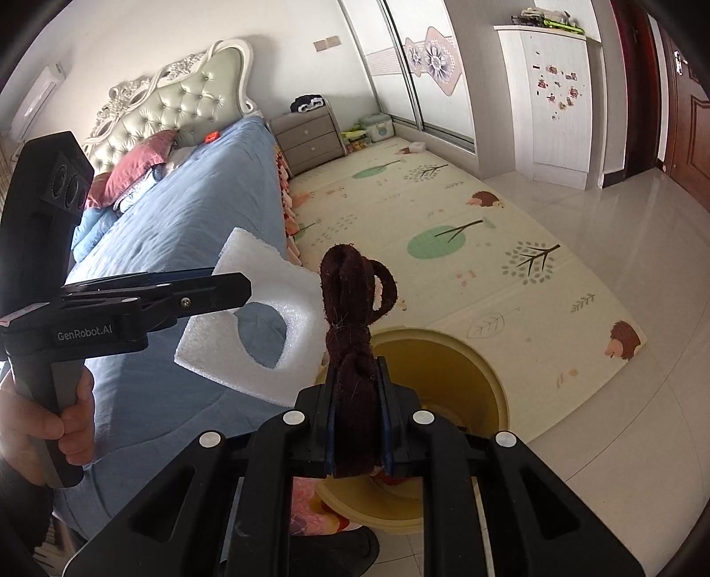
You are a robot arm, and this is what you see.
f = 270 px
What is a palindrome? A palindrome is a word or phrase that reads the same forwards and backwards.
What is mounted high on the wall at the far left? It is a white air conditioner unit.
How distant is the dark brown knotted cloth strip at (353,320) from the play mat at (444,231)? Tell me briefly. Roughly 0.894 m.
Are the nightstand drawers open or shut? Shut
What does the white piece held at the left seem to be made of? White foam
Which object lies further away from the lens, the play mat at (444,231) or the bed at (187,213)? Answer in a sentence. The play mat is the farther one.
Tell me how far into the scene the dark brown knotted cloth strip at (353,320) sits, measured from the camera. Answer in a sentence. The dark brown knotted cloth strip at (353,320) sits about 0.115 m away.
